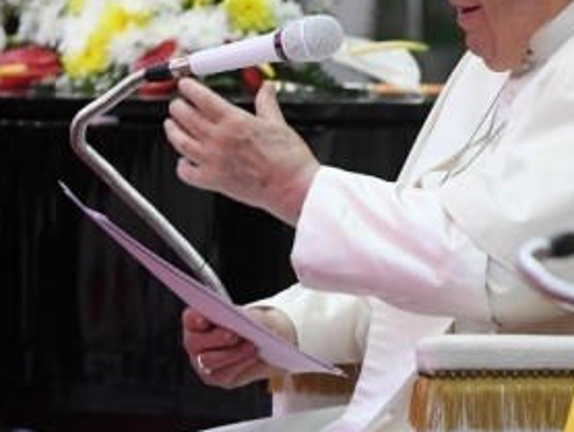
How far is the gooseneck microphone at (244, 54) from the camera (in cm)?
652.0
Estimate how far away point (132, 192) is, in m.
7.16
